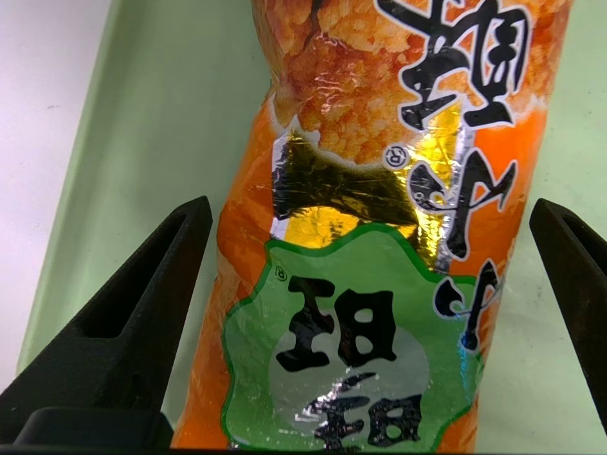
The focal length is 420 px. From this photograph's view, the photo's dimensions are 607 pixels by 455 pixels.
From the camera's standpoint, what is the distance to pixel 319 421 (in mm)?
100

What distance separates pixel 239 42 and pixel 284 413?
108 millimetres

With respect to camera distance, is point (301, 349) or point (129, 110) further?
point (129, 110)

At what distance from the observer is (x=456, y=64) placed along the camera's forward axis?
7.9 centimetres

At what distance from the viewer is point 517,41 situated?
0.079 m

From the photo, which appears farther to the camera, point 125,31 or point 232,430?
point 125,31

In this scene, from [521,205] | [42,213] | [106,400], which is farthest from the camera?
[42,213]

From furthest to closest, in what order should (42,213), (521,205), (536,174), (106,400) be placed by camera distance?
(42,213) > (536,174) > (521,205) > (106,400)

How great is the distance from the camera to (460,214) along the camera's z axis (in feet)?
0.278

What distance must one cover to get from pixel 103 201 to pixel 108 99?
3.4cm

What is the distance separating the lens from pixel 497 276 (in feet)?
0.311

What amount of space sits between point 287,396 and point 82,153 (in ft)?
0.349

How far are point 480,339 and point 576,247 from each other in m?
0.030

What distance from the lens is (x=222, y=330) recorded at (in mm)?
108

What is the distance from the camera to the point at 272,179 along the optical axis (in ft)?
0.299

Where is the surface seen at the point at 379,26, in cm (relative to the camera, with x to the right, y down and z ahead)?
(1.4, -3.8, 7.8)

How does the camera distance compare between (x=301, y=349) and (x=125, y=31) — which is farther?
(x=125, y=31)

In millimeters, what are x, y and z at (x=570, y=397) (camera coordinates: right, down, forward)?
(96, 62, 143)

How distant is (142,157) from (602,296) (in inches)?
5.31

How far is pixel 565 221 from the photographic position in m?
0.100

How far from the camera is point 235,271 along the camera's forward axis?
0.103 m

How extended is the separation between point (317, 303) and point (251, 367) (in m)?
0.026

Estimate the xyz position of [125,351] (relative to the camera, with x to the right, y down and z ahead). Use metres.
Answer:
(-0.030, 0.021, 0.072)
